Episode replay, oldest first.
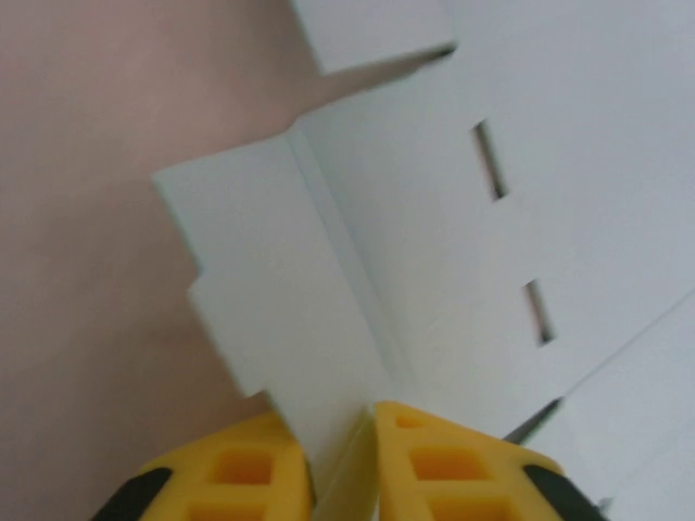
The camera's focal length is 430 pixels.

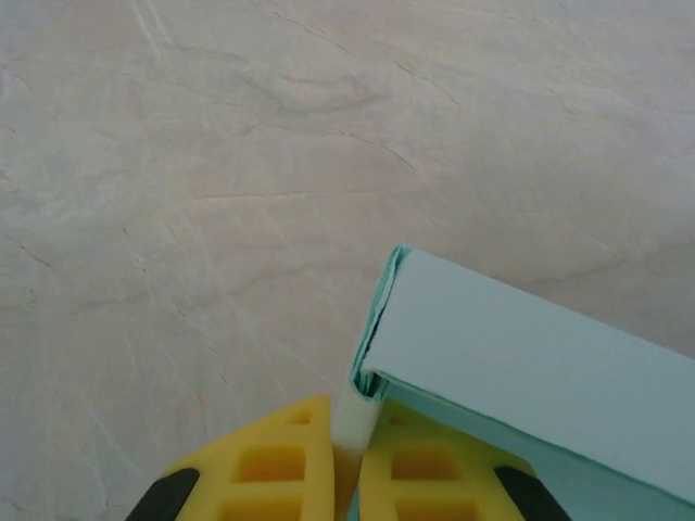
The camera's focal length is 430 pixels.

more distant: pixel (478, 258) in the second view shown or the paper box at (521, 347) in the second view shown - Pixel (478, 258) in the second view shown
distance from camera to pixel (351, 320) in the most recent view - 19 cm
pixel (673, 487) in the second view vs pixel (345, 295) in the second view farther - Pixel (345, 295) in the second view
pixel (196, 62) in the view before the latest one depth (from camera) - 8 cm
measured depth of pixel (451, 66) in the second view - 26 cm
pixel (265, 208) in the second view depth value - 22 cm
